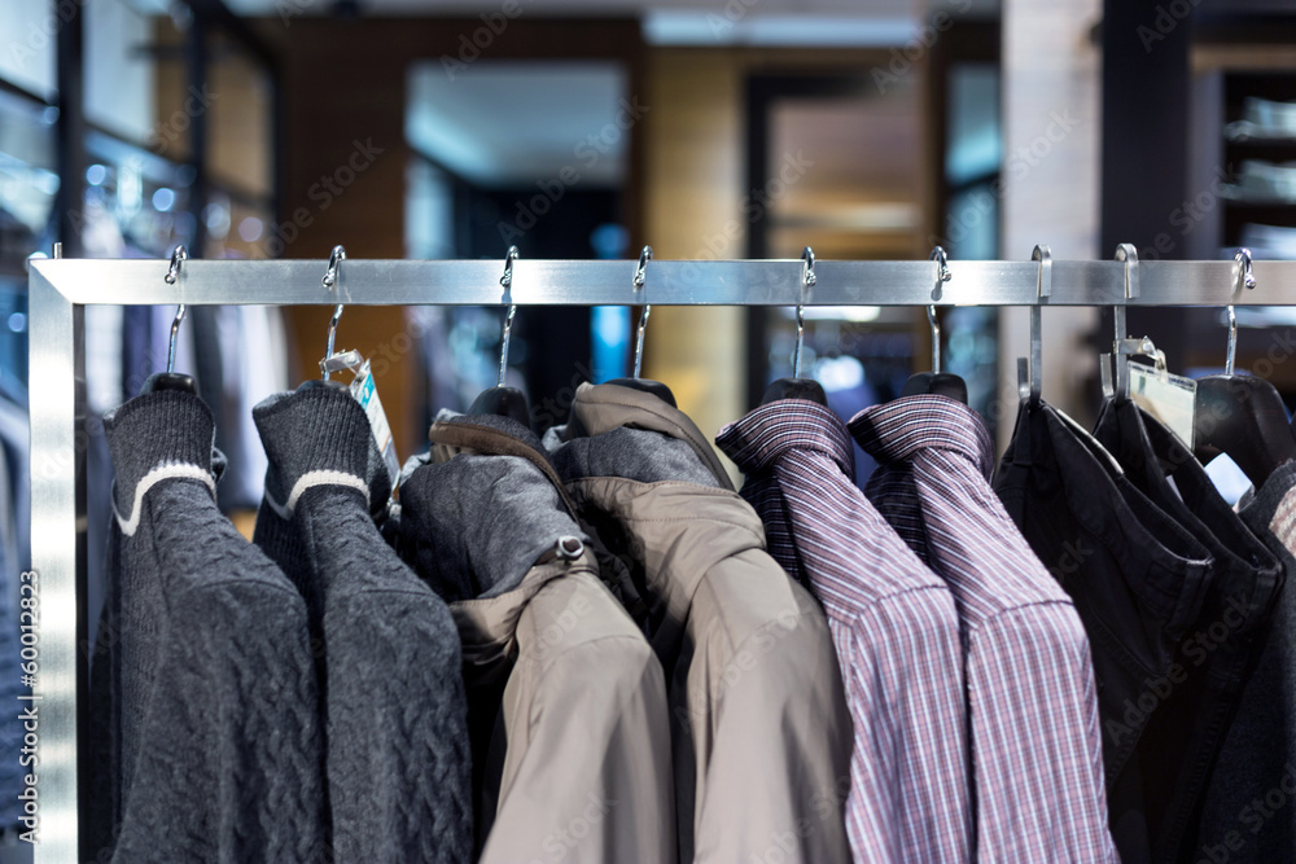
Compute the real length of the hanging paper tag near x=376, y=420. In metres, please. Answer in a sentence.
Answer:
It's 0.097 m long.
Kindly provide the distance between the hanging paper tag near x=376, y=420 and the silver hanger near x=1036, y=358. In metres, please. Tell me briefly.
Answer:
Around 0.497 m.
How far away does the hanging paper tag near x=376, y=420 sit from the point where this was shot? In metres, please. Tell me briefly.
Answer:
1.096 m from the camera.
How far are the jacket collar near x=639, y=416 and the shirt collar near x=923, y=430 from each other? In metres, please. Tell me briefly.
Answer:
Best guess: 0.190 m.
